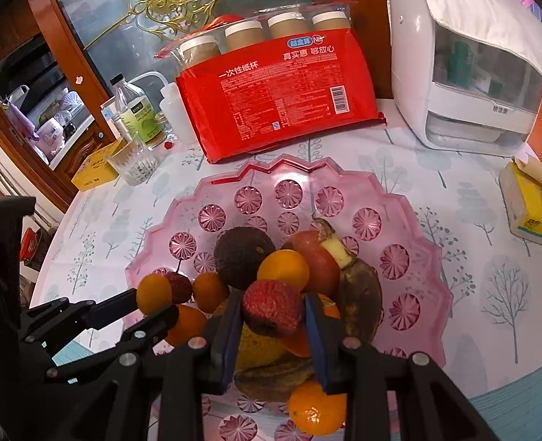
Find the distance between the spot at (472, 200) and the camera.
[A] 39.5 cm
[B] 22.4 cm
[B]
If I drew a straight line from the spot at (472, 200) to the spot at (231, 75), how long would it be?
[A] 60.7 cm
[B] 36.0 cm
[B]
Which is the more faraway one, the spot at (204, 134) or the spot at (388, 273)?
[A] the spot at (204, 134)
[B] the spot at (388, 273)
[A]
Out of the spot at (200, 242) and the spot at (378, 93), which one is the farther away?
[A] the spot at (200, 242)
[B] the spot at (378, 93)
[B]
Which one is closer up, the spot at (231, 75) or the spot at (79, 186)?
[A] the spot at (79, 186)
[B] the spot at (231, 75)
[B]
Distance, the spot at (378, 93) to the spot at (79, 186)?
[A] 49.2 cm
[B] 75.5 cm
[B]
